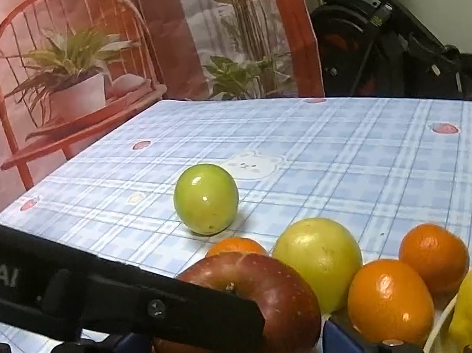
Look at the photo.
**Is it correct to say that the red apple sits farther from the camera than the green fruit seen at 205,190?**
no

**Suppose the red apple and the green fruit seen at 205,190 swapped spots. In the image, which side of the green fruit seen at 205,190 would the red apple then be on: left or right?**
left

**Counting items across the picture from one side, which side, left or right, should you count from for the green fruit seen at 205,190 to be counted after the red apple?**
right

